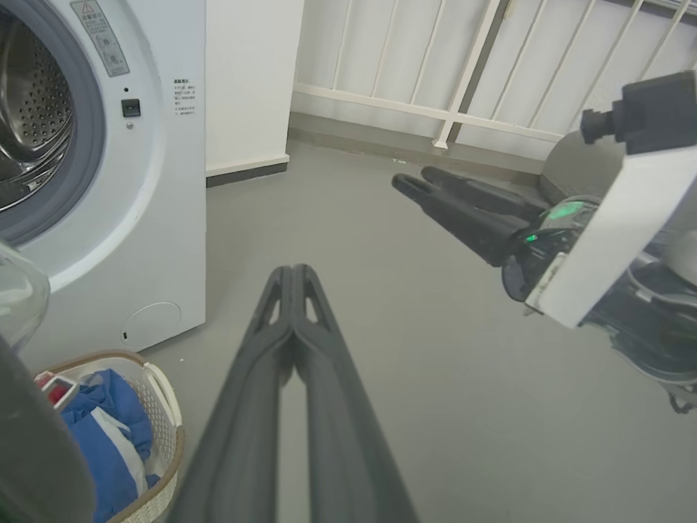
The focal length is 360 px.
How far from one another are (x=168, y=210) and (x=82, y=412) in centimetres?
31.2

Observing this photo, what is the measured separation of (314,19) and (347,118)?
1.727ft

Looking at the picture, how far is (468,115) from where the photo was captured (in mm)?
1983

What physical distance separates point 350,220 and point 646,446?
0.956 meters

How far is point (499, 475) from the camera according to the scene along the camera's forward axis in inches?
26.62

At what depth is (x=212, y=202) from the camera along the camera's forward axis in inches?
45.78

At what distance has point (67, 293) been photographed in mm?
477

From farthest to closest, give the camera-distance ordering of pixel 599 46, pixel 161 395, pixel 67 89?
pixel 599 46 > pixel 161 395 > pixel 67 89

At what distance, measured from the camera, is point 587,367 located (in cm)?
94.7

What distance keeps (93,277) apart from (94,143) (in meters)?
0.200

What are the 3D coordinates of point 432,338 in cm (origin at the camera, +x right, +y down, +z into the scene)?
(20.1, 18.8, 90.6)

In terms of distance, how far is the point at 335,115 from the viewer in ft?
6.622

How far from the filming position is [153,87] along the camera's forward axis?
0.421 meters

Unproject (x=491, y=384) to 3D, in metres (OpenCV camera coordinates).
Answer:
(0.314, 0.275, 0.835)

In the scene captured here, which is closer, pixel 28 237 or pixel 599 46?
pixel 28 237

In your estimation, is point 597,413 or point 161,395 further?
point 597,413

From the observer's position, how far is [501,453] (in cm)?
71.0

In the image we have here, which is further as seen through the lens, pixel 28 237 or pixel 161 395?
pixel 161 395

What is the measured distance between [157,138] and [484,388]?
804mm

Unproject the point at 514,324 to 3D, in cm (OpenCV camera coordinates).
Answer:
(44.3, 17.0, 101.5)

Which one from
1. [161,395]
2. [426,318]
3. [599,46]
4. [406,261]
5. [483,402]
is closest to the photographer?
[161,395]

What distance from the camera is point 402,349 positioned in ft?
2.812

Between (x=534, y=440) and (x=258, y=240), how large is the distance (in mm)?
831
